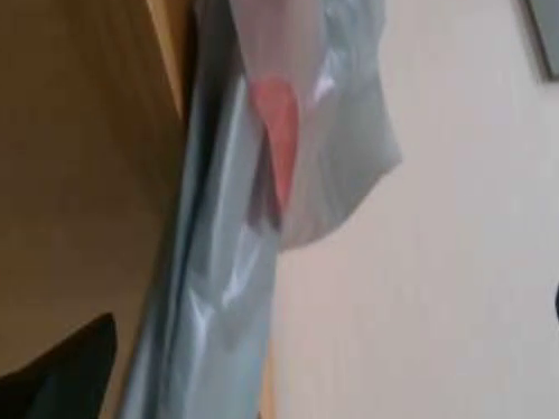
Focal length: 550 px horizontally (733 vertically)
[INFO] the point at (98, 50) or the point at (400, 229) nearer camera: the point at (98, 50)
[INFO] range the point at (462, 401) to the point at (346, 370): 7.7 centimetres
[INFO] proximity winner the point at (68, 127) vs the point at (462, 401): the point at (68, 127)
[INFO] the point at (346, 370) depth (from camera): 36.3 centimetres
